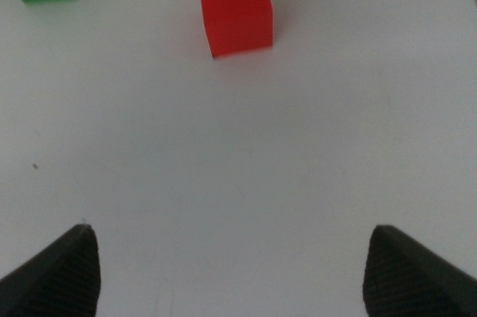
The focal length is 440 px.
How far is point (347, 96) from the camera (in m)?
0.338
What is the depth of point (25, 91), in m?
0.380
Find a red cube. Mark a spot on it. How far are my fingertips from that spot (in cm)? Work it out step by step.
Where the fingertips would meet: at (228, 262), depth ~ 11.9 cm
Red cube: at (237, 4), depth ~ 31.6 cm
Forward = object depth - fingertip depth = 31.6 - 11.9 = 19.7 cm
Right of the fingertips ~ 1.9 cm
Down from the fingertips ~ -13.2 cm
Total distance = sqrt(forward**2 + right**2 + down**2) = sqrt(19.7**2 + 1.9**2 + (-13.2)**2) = 23.8 cm
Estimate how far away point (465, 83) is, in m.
0.328
